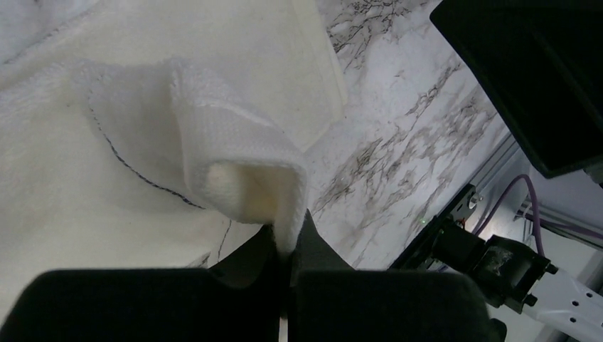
The camera sees point (430, 92) at a depth of 35.1 cm.
As for point (508, 81) and point (397, 248), the farther away is point (397, 248).
The distance from the camera to point (579, 292) is 34.9 cm.
Of point (289, 116) and point (136, 183), the one with the larger depth is point (289, 116).
